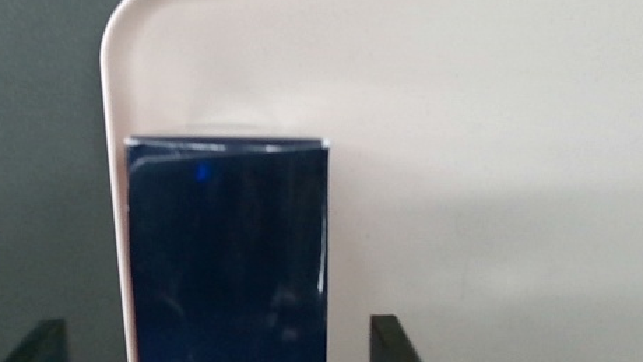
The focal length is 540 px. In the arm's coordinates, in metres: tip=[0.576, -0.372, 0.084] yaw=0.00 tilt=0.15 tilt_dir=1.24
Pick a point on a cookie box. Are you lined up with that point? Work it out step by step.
Cookie box: pixel (225, 292)
Where the gripper would land: (214, 306)
Error right in the picture ≈ 0.003 m
Error up in the picture ≈ 0.004 m
Picture right, in the arm's axes = (cos(yaw), sin(yaw)) = (cos(0.00), sin(0.00)) = (1.000, 0.000)
Picture up, in the arm's axes = (-sin(yaw), cos(yaw)) = (0.000, 1.000)
Move = error right · picture right + error up · picture up = 0.003 · (1.000, 0.000) + 0.004 · (0.000, 1.000) = (0.003, 0.004) m
Target = tip + move = (0.576, -0.372) + (0.003, 0.004) = (0.579, -0.368) m
Distance to move = √(0.003² + 0.004²) = 0.005 m
Lined up (within 0.02 m)? 0.005 < 0.02, so yes
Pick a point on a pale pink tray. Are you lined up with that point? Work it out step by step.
Pale pink tray: pixel (474, 111)
Where the gripper would land: (214, 306)
Error right in the picture ≈ 0.104 m
Error up in the picture ≈ 0.064 m
Picture right, in the arm's axes = (cos(yaw), sin(yaw)) = (cos(0.00), sin(0.00)) = (1.000, 0.000)
Picture up, in the arm's axes = (-sin(yaw), cos(yaw)) = (0.000, 1.000)
Move = error right · picture right + error up · picture up = 0.104 · (1.000, 0.000) + 0.064 · (0.000, 1.000) = (0.104, 0.064) m
Target = tip + move = (0.576, -0.372) + (0.104, 0.064) = (0.680, -0.308) m
Distance to move = √(0.104² + 0.064²) = 0.122 m
Lined up (within 0.02 m)? 0.122 ≥ 0.02, so no
